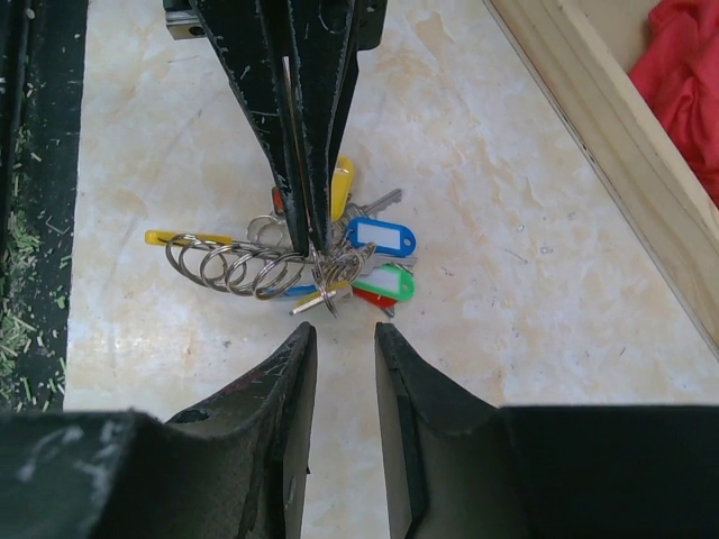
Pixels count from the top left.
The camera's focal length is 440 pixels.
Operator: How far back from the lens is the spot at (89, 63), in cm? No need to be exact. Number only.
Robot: 28
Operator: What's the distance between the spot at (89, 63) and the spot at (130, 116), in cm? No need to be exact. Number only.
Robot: 4
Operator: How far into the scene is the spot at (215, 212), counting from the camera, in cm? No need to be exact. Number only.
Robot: 27
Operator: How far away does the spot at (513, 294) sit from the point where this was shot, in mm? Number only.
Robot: 307
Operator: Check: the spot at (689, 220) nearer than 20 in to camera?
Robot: Yep.
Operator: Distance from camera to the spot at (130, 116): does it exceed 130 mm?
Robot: Yep.
